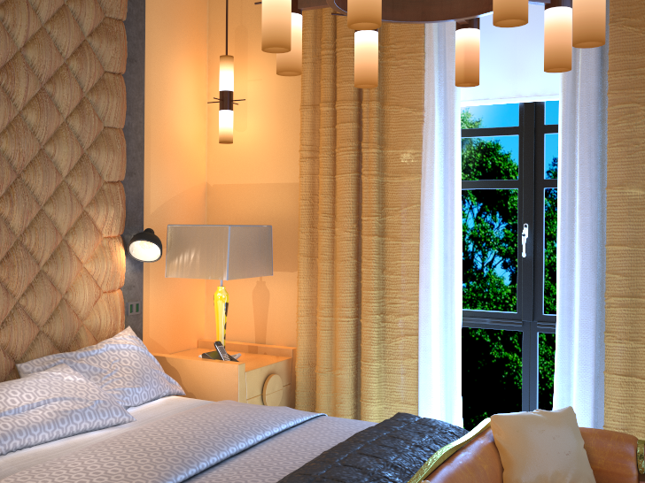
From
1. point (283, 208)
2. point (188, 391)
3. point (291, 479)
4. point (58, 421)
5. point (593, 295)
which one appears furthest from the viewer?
point (283, 208)

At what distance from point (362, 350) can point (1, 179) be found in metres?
2.10

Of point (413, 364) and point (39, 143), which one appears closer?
point (39, 143)

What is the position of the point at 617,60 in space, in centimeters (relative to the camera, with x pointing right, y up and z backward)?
(141, 87, -384)

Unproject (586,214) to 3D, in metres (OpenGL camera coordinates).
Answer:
(1.28, 0.13, -3.91)

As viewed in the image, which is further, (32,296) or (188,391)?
(188,391)

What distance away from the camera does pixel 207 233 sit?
426 cm

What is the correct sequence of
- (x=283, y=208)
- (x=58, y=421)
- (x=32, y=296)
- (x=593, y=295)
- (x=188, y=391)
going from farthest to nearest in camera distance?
(x=283, y=208) → (x=188, y=391) → (x=593, y=295) → (x=32, y=296) → (x=58, y=421)

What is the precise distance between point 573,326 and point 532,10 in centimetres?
175

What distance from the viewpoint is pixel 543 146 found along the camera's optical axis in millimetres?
4395

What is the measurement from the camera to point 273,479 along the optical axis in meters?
2.71

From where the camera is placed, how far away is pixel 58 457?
286 cm

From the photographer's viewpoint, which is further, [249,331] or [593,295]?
[249,331]

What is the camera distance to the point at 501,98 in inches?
176

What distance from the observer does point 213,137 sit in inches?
199

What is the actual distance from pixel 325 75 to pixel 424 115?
621 mm

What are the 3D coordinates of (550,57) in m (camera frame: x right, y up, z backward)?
(0.74, 0.60, -2.58)

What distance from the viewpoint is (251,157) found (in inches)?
194

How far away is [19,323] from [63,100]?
3.62ft

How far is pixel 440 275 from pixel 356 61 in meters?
1.74

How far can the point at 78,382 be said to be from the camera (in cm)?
347

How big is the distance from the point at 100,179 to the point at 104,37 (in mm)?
745

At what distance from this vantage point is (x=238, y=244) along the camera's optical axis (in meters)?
4.28
